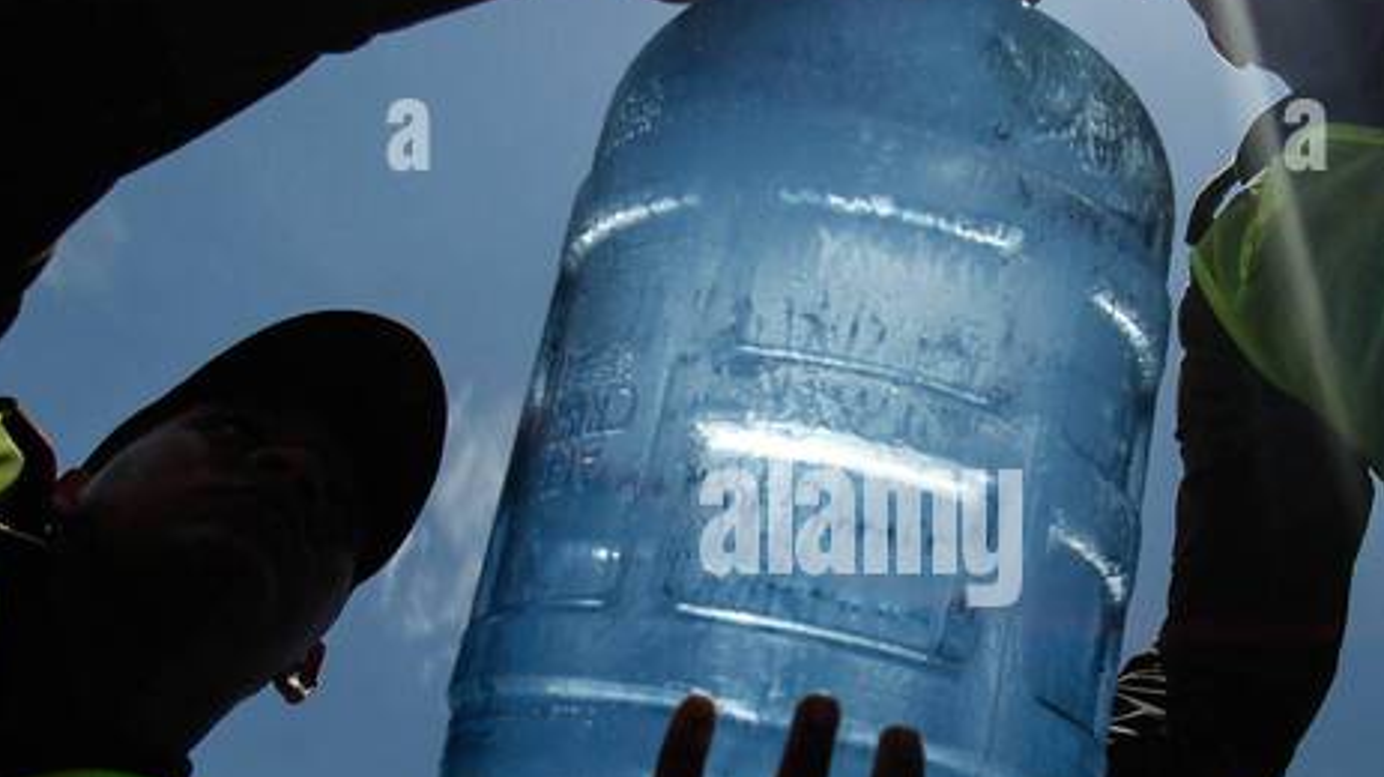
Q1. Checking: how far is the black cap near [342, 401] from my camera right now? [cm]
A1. 101.1 cm.

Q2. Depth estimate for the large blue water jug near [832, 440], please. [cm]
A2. 98.4 cm.

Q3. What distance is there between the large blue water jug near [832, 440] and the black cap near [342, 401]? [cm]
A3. 22.4 cm.

